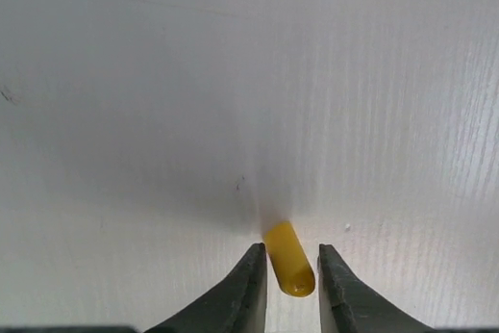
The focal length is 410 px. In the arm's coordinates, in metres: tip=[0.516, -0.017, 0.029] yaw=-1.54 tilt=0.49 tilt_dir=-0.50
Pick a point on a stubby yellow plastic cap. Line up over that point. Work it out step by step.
Stubby yellow plastic cap: pixel (287, 257)
Where the gripper would land: (293, 250)
Gap right in the picture ≈ -0.003 m
Gap up in the picture ≈ 0.003 m
Picture right, in the arm's axes = (cos(yaw), sin(yaw)) = (cos(-1.54), sin(-1.54)) = (0.031, -1.000)
Picture up, in the arm's axes = (-sin(yaw), cos(yaw)) = (1.000, 0.031)
Move = gap right · picture right + gap up · picture up = -0.003 · (0.031, -1.000) + 0.003 · (1.000, 0.031) = (0.003, 0.003) m
Goal = tip + move = (0.516, -0.017) + (0.003, 0.003) = (0.519, -0.014) m
Length of the move = √(0.003² + 0.003²) = 0.004 m
Lined up to begin with (within 0.02 m)? 0.004 < 0.02, so yes
